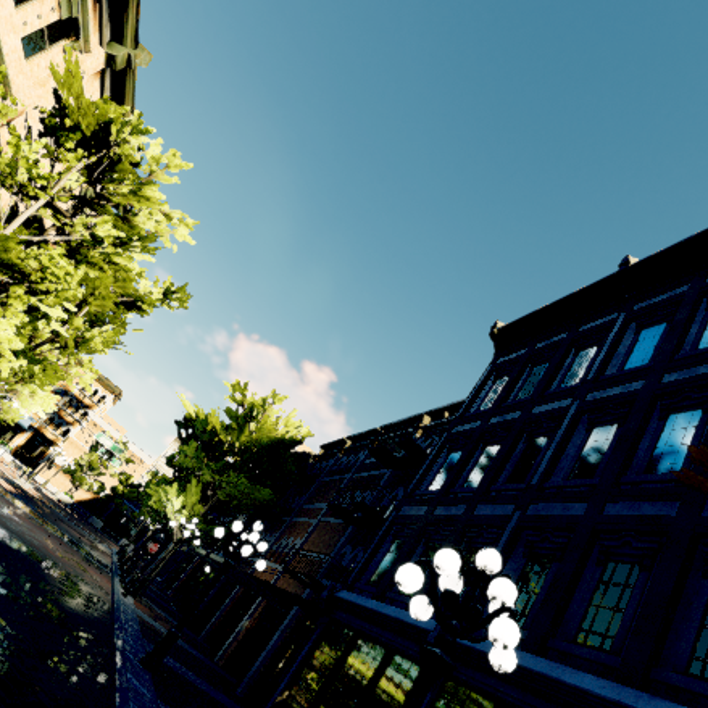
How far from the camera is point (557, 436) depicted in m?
10.6

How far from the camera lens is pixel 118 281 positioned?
22162mm

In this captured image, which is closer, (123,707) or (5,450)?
(123,707)

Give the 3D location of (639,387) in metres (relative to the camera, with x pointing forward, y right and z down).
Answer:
(9.83, 5.57, 0.72)

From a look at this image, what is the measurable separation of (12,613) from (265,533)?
66.1 feet

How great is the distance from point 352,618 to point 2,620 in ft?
22.1

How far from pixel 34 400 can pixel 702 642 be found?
877 inches

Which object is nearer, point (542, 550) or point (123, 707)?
point (123, 707)

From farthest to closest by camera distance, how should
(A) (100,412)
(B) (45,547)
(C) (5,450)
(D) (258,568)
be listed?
(A) (100,412)
(C) (5,450)
(B) (45,547)
(D) (258,568)

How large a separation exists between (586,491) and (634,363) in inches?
144

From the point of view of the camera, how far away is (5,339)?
1397 centimetres

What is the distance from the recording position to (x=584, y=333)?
13.4 meters

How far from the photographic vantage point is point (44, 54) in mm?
17187

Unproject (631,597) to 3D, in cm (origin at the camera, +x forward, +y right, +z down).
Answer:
(653, 377, 332)

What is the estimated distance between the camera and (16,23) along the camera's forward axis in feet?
50.9

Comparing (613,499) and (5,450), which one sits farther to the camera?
(5,450)

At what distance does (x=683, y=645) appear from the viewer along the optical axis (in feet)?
18.1

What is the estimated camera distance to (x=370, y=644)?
407 inches

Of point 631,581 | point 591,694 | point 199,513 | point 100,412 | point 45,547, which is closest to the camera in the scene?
point 591,694

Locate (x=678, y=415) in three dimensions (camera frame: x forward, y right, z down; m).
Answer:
(8.61, 5.58, 1.10)

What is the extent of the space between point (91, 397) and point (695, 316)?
5835 cm

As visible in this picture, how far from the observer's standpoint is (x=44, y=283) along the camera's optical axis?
1340 centimetres

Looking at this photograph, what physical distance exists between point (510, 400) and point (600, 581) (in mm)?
7306
